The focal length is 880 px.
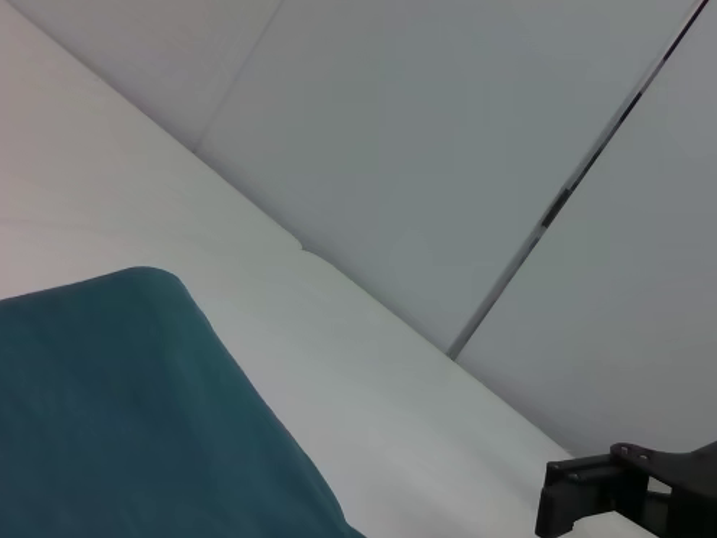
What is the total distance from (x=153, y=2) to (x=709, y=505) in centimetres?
85.8

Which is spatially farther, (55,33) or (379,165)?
(55,33)

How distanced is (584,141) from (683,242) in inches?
5.14

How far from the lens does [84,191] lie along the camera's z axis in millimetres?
677

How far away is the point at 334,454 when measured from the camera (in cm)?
52.8

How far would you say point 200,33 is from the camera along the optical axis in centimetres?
100.1

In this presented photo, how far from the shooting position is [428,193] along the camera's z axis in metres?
0.896

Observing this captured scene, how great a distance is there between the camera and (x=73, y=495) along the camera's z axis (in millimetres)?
346

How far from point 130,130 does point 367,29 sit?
269 millimetres

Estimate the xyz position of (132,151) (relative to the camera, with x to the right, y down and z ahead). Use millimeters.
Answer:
(-218, -114, 852)

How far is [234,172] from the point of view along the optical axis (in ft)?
3.229

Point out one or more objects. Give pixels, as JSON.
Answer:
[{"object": "shirt", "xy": [91, 462]}]

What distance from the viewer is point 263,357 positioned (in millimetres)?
595

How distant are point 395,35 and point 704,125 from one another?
318 millimetres

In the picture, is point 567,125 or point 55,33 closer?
point 567,125

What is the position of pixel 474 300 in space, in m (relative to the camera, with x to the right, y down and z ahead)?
(0.116, 0.031, 0.876)

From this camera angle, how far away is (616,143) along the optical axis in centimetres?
82.5

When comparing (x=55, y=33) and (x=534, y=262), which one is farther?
(x=55, y=33)
